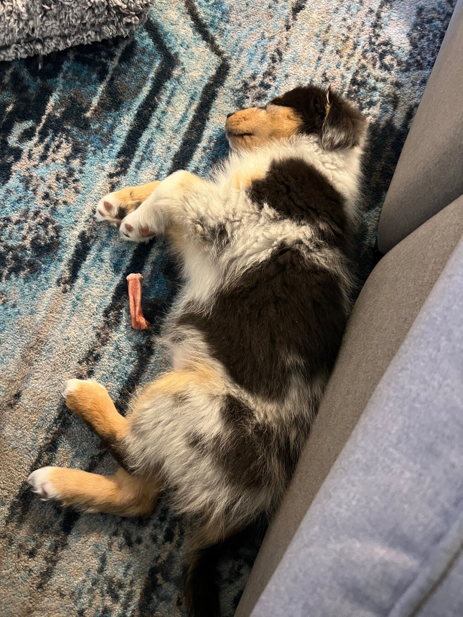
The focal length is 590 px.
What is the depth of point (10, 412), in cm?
72.9
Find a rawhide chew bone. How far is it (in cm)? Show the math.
Position in the image: (135, 302)
Edge pixels: (133, 274), (139, 329)
Size in the image = sqrt((139 - 133)**2 + (329 - 274)**2) = 55 px
Real size ~ 7.3 cm
Distance = focal length * real size / size in the image = 590 * 7.3 / 55 = 78.3 cm
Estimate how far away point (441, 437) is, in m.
0.49
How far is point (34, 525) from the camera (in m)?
0.70
